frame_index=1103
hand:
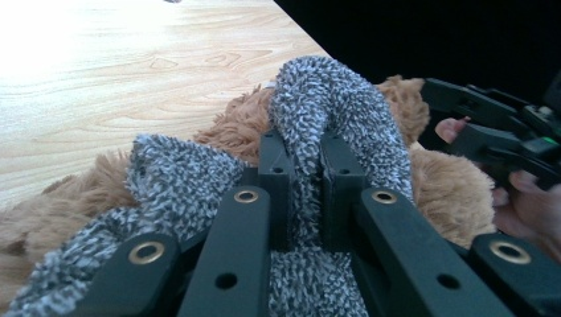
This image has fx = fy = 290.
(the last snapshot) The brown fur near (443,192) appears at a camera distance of 5 inches.
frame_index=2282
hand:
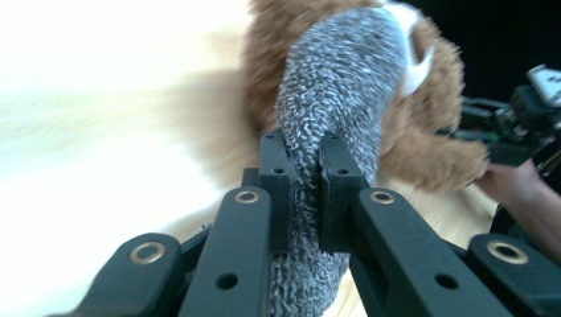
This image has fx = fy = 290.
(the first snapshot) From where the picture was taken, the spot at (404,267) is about 2 inches away.
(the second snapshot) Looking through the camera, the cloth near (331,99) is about 4 inches away.
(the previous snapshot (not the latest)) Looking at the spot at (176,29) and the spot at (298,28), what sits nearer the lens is the spot at (176,29).
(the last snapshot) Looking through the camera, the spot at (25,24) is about 6 inches away.
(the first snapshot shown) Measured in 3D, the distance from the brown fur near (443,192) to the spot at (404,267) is 4 inches.
